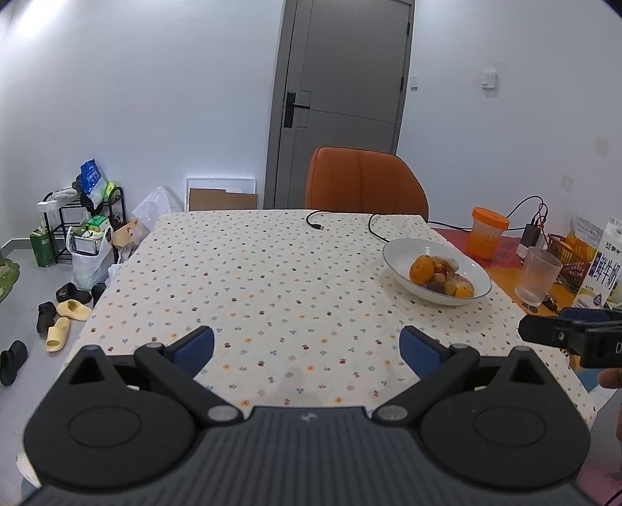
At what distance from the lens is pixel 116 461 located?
0.036m

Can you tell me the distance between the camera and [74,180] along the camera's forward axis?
1513 millimetres

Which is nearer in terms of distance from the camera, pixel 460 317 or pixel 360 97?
pixel 460 317

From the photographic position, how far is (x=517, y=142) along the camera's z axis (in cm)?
88.3

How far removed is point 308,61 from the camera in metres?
1.516

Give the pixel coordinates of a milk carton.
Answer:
(601, 269)

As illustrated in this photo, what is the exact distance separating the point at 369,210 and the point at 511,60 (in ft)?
3.188

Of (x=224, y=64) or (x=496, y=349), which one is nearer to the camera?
(x=496, y=349)

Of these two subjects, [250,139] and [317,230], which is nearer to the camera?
[317,230]

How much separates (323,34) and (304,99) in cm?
48.0

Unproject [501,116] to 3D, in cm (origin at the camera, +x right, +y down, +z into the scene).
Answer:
(83.7, -62.1, 93.7)

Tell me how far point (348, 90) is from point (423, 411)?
1.971 meters

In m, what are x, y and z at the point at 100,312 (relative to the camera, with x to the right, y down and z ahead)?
(-0.281, 0.071, 0.312)

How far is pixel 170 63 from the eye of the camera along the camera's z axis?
1349mm

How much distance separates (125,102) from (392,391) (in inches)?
80.65

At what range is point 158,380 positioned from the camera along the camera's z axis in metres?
0.071

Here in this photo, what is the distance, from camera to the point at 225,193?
1.757 metres

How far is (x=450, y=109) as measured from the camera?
4.204ft
